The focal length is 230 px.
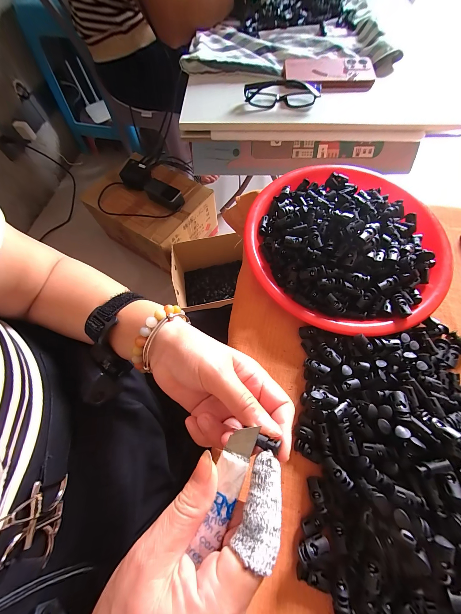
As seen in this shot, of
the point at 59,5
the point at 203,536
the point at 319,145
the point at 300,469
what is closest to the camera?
the point at 203,536

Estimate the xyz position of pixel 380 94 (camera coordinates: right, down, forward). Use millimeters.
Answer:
(313, -445, 482)

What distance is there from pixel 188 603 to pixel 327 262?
0.921 feet

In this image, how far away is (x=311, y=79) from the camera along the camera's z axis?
0.451m

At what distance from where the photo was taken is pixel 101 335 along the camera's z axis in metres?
0.219

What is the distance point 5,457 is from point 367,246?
1.175 feet

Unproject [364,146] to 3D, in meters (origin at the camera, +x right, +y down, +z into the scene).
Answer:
(0.300, -0.359, 0.516)

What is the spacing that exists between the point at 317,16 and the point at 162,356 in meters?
0.868

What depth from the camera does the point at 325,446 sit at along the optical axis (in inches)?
8.63

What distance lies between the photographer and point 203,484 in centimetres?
14.1

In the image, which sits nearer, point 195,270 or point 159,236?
point 159,236

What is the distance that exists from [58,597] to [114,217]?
0.780m

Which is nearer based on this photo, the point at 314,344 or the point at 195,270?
the point at 314,344

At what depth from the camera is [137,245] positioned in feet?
2.673

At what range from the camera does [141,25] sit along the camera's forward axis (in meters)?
0.626

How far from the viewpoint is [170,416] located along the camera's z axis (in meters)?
0.311

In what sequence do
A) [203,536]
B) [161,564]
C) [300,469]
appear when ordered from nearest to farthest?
[161,564] < [203,536] < [300,469]

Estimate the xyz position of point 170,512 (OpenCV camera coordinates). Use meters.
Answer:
(-0.035, 0.120, 0.134)

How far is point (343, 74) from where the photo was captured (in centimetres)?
45.2

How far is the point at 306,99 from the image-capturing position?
424mm

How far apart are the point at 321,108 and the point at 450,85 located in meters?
0.371

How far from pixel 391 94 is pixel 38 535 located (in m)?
0.856
